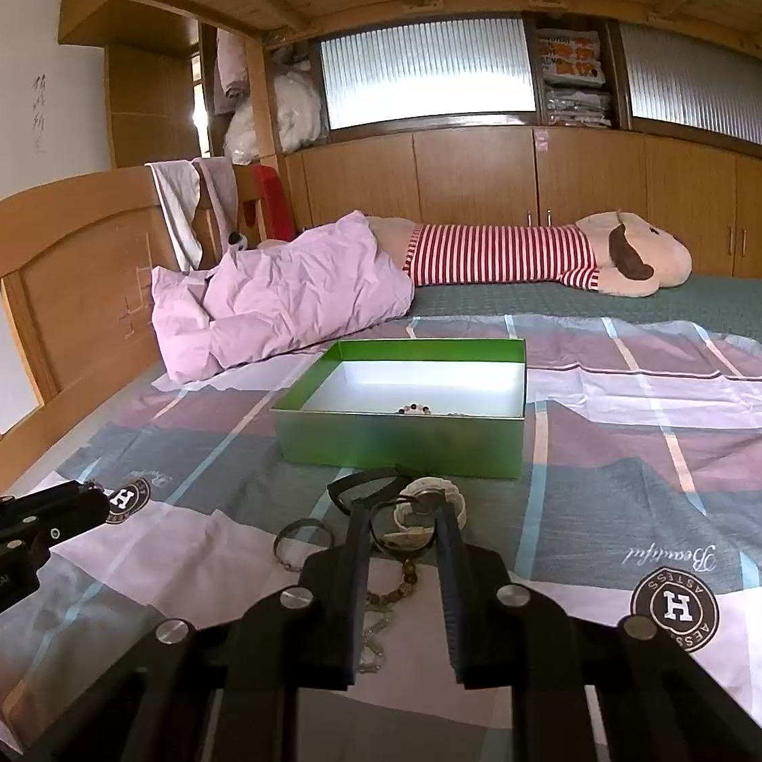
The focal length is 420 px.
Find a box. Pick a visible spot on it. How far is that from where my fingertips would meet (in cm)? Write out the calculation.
Where the fingertips would meet: pixel (409, 526), depth ≈ 12.9 cm
Box: pixel (338, 414), depth ≈ 42.2 cm
Forward = object depth - fingertip depth = 42.2 - 12.9 = 29.3 cm
Right of the fingertips ≈ -7.0 cm
Down from the fingertips ≈ -3.2 cm
Straight-line distance = sqrt(forward^2 + right^2 + down^2) = sqrt(29.3^2 + (-7.0)^2 + (-3.2)^2) = 30.3 cm
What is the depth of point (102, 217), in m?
0.578
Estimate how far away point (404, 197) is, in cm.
124.2
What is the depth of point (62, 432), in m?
0.543
